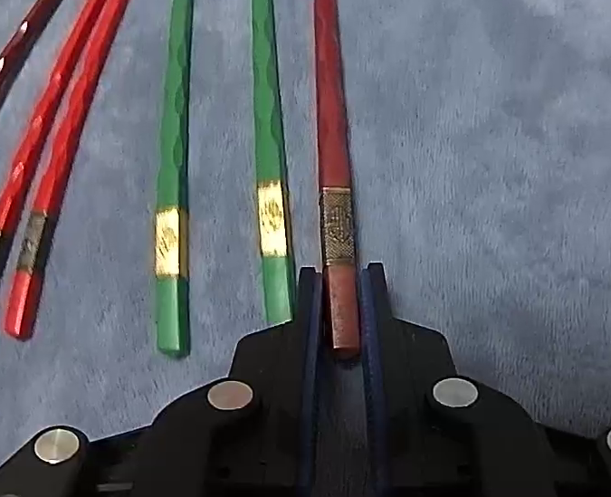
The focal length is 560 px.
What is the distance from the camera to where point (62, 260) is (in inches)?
6.30

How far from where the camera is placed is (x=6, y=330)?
0.501 feet

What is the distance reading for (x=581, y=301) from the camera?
0.123 meters

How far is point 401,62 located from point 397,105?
15 mm

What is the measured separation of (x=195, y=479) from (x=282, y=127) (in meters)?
0.111

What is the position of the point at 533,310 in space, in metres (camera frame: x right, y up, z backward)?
(0.053, -0.016, -0.126)

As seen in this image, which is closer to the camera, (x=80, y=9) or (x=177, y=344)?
(x=177, y=344)

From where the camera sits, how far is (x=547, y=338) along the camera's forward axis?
123mm

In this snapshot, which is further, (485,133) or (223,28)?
(223,28)

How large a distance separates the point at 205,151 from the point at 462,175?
2.89 inches

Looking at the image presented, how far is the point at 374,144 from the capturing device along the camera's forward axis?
0.490ft

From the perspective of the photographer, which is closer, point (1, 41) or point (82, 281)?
point (82, 281)

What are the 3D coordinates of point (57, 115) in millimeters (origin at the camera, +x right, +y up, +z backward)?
(-88, 44, -180)

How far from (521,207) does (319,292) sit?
0.056 metres

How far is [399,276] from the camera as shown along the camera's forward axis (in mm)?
136

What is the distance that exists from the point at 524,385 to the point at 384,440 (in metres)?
0.057

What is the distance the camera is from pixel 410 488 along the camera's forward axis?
0.071m

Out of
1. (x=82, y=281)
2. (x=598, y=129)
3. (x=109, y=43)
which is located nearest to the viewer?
(x=598, y=129)

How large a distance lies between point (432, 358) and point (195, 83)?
11.8 cm

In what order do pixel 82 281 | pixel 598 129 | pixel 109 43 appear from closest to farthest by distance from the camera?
1. pixel 598 129
2. pixel 82 281
3. pixel 109 43

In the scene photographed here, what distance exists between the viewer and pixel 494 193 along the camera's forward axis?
0.451ft

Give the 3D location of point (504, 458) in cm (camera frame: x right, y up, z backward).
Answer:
(2.6, -2.9, -6.8)

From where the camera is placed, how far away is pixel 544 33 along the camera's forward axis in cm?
14.8
